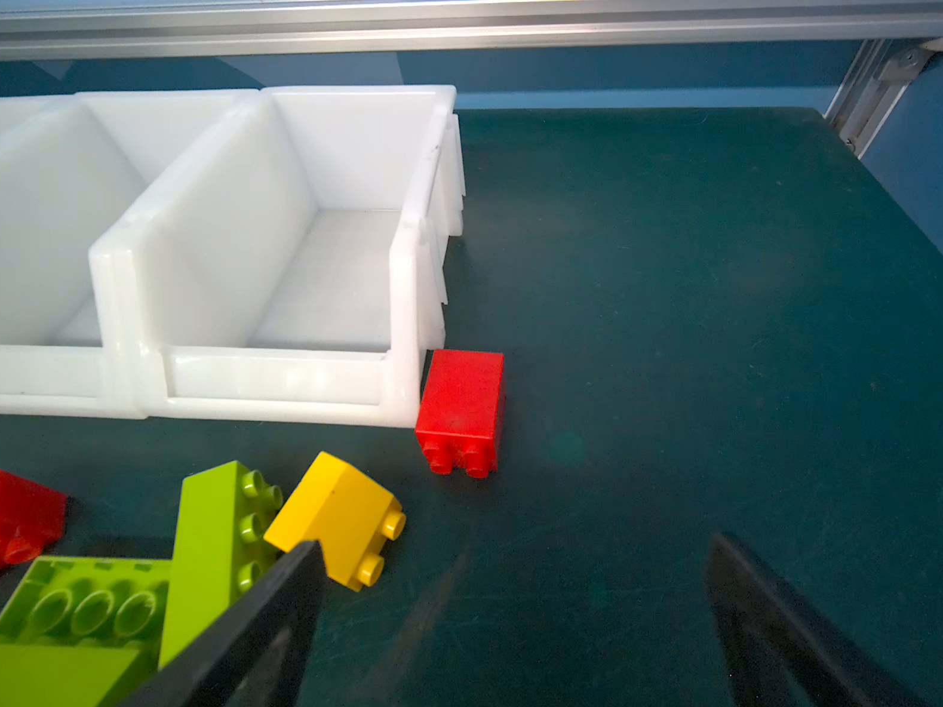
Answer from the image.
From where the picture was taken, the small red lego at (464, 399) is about 16.6 cm away.
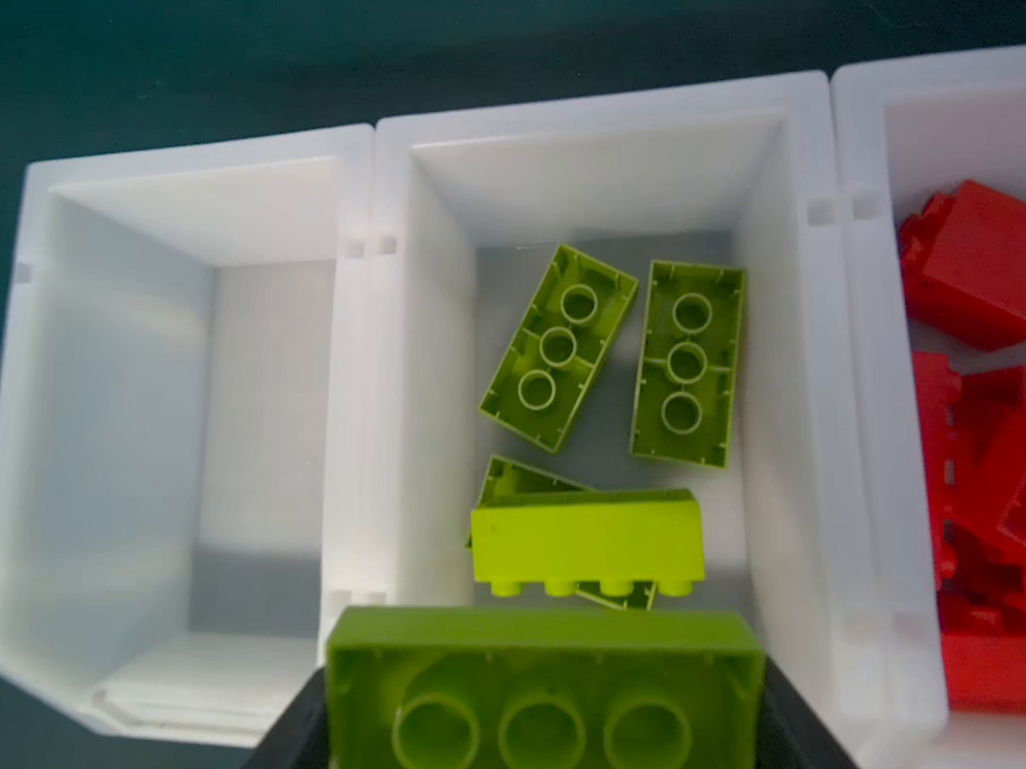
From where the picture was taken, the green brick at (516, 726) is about 7.9 cm away.
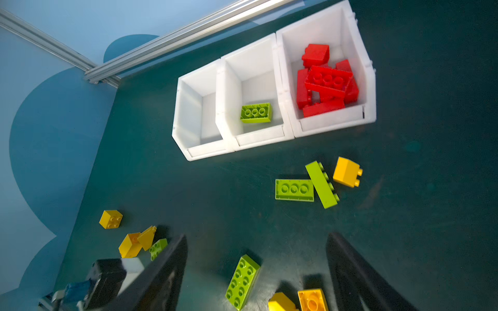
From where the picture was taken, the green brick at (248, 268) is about 28.6 cm away.
